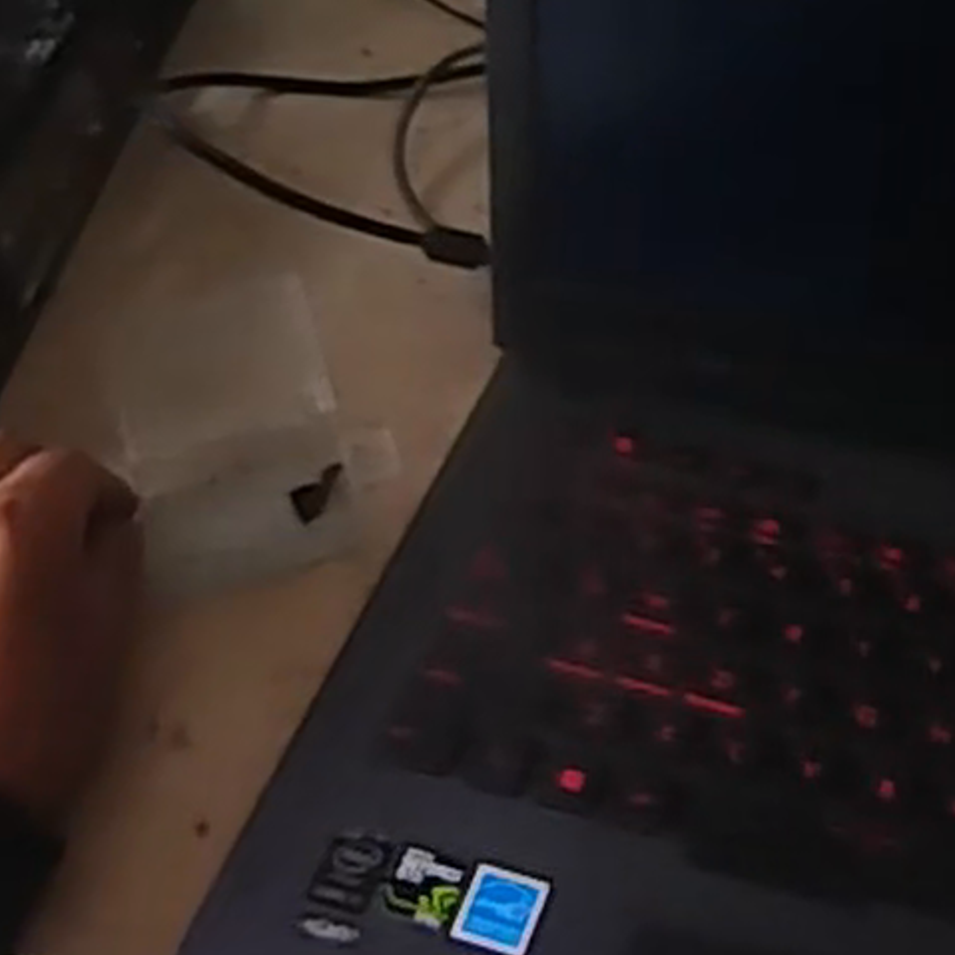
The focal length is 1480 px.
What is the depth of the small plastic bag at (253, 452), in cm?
48.8
